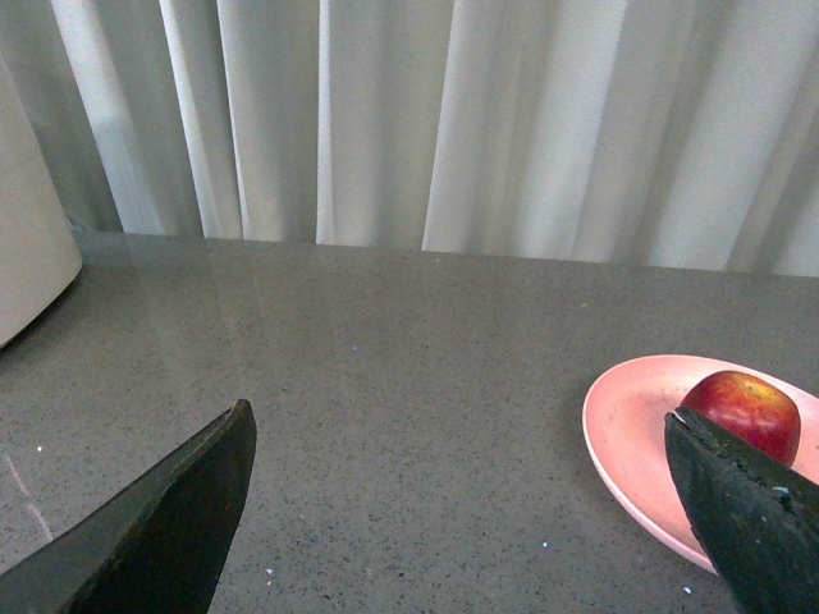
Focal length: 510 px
Question for the scene: gripper goes 10 cm ahead in its facing direction — is the apple seen at (740, 402) still beyond it? (yes/no)
Answer:
Yes
how much to nudge the hand left or right for the apple seen at (740, 402)
Answer:
23 cm to the right
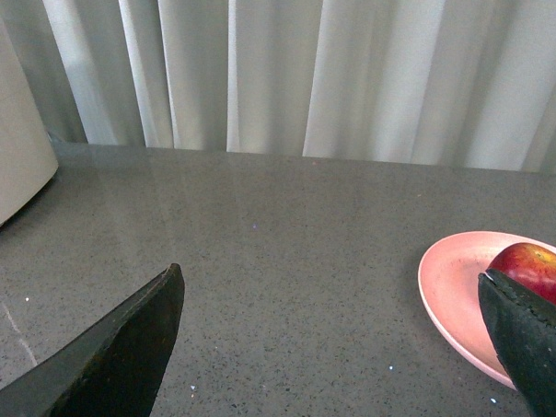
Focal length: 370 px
Question for the scene: gripper goes 45 cm ahead in its facing direction — is the apple seen at (535, 266) still beyond it? (yes/no)
Answer:
No
how much to nudge the hand left or right for the apple seen at (535, 266)
Answer:
23 cm to the right
